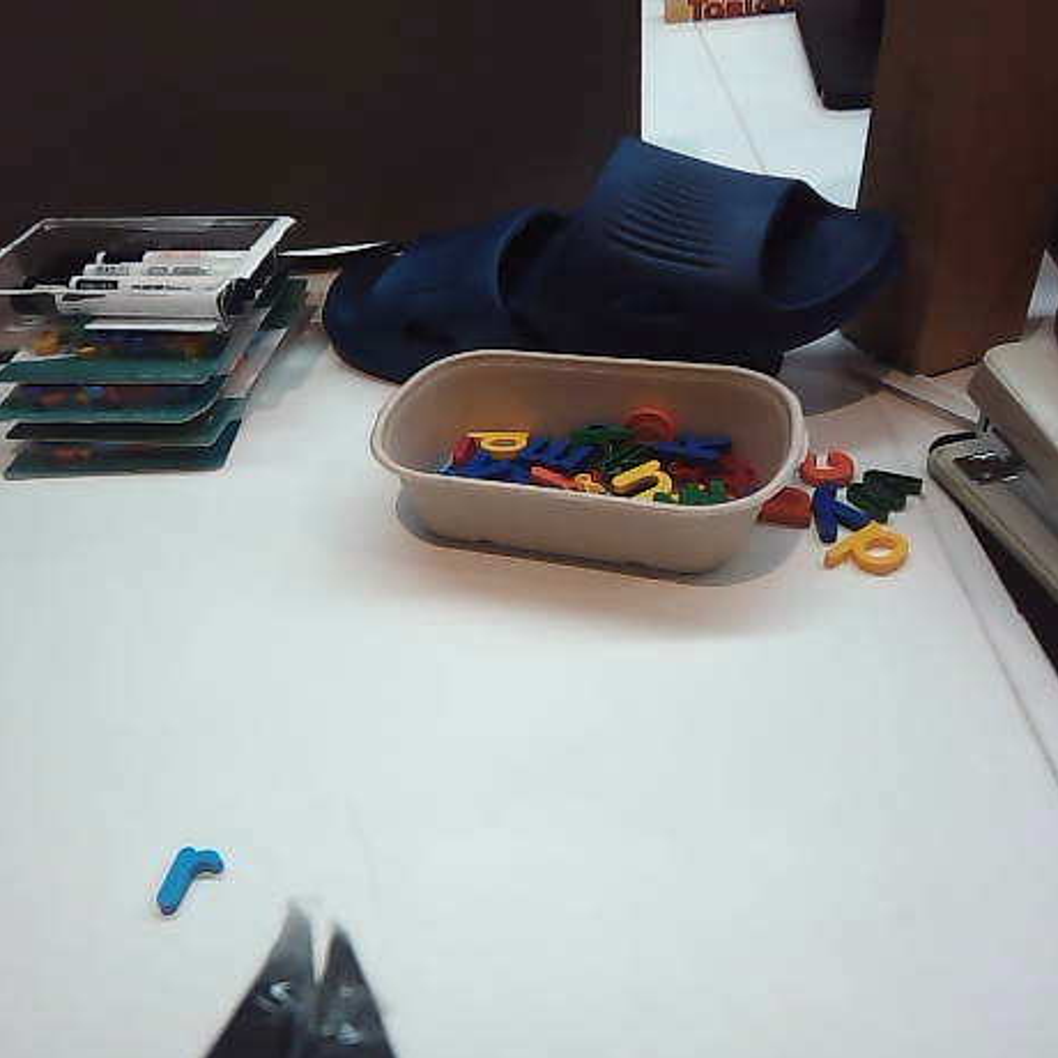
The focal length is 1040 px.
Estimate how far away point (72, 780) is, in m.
0.415
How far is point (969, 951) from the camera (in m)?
0.316
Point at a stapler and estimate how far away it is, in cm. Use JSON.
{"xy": [1040, 477], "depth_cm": 42.3}
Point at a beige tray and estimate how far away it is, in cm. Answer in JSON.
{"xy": [541, 392], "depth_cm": 53.4}
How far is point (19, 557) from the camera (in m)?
0.535
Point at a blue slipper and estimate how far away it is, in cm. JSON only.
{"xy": [688, 258], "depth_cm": 50.4}
